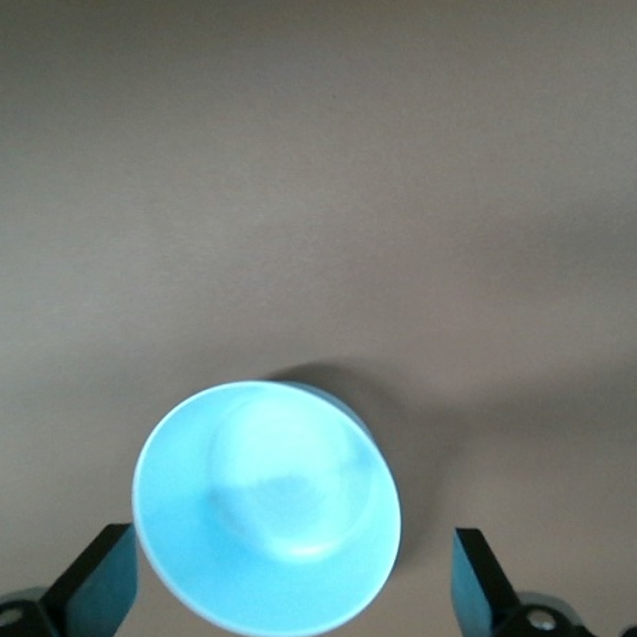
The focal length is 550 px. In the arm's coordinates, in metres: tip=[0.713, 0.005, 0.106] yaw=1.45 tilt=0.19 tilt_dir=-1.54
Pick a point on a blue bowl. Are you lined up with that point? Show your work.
Blue bowl: pixel (269, 509)
Going straight down, the gripper lands at: (351, 435)
Gap right in the image ≈ -0.043 m
Gap up in the image ≈ -0.044 m
Image right, in the arm's axes = (cos(yaw), sin(yaw)) = (cos(1.45), sin(1.45)) = (0.121, 0.993)
Image up, in the arm's axes = (-sin(yaw), cos(yaw)) = (-0.993, 0.121)
Move = gap right · image right + gap up · image up = -0.043 · (0.121, 0.993) + (-0.044) · (-0.993, 0.121) = (0.038, -0.048) m
New position = tip + move = (0.713, 0.005) + (0.038, -0.048) = (0.751, -0.043) m
Length of the move = √(0.038² + (-0.048)²) = 0.061 m
Lined up (within 0.02 m)? 0.061 ≥ 0.02, so no
